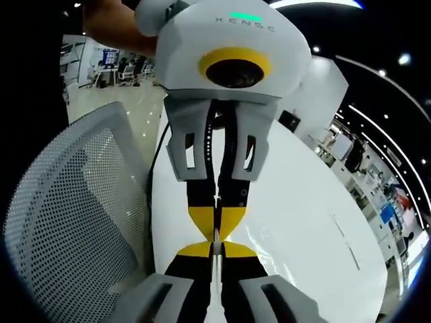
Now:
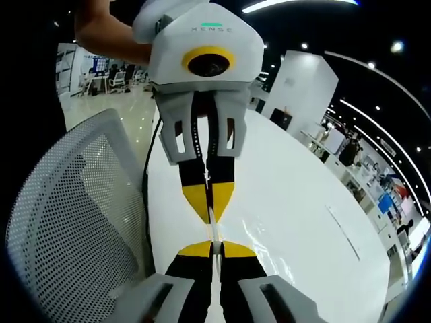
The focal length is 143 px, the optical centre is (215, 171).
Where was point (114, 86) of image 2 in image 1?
[123, 79]
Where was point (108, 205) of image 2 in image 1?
[110, 201]
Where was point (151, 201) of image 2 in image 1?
[154, 199]
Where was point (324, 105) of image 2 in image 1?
[333, 110]
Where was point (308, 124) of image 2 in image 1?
[316, 129]
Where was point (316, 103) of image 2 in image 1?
[324, 107]
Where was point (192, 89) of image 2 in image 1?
moved
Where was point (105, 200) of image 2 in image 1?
[107, 196]
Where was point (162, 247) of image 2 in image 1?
[163, 246]
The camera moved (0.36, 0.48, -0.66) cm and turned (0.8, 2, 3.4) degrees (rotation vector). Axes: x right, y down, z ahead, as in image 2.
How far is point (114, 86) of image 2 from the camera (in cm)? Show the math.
Same point in image 1: (123, 79)
Lens distortion: too large to triangulate
Estimated depth ≈ 313.4 cm
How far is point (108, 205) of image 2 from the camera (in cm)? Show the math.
Same point in image 1: (110, 201)
Lens distortion: too large to triangulate
Estimated depth ≈ 18.3 cm
